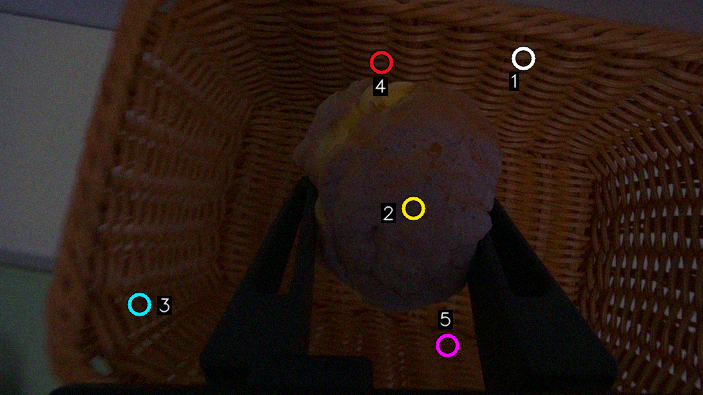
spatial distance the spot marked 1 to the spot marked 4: 3in
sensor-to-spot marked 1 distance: 7in
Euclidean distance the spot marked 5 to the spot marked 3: 6in
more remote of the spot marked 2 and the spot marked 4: The spot marked 4
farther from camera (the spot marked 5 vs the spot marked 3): The spot marked 5
